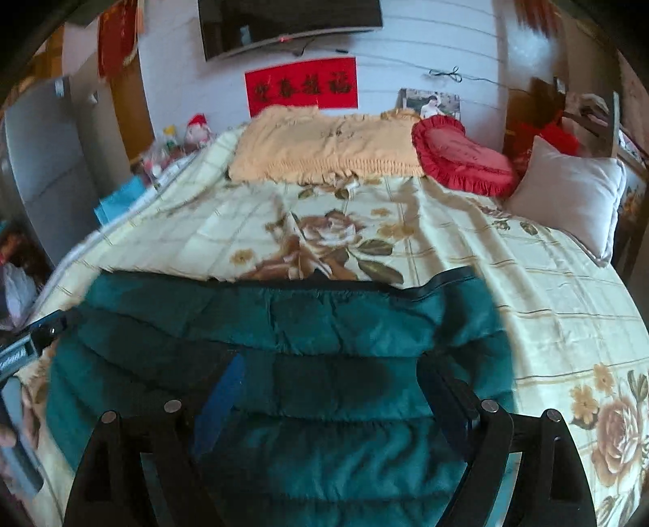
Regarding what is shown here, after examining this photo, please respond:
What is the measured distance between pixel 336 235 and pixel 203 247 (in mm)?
242

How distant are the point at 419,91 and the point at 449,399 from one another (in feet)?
3.575

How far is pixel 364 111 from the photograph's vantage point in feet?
2.764

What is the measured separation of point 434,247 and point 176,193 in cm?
83.4

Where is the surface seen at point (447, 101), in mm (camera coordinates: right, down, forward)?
(482, -744, 708)

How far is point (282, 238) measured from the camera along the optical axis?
394 mm

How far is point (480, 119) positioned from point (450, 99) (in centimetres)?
15.1

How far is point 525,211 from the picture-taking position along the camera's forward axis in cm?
51.2

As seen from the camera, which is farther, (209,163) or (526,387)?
(209,163)

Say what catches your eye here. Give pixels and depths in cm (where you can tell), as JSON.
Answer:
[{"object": "dark green quilted jacket", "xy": [292, 365]}, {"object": "cream bedspread", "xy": [467, 251], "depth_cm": 33.9}, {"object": "orange fringed blanket", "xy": [321, 146], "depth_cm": 71.4}, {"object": "red heart-shaped cushion", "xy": [463, 158], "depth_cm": 59.9}, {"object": "pale pillow", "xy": [568, 199]}, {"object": "red banner", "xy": [302, 87], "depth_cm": 80.5}]

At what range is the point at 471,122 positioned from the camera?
2.414 ft

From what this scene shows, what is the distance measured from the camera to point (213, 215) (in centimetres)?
48.8

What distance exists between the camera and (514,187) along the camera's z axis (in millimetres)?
575

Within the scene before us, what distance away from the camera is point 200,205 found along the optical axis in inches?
22.79

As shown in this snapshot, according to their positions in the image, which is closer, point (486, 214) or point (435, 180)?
point (486, 214)

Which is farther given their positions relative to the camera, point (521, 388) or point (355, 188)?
point (355, 188)

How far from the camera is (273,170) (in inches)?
29.58

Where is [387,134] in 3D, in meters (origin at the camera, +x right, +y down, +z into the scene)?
(0.203, -0.510, 0.702)
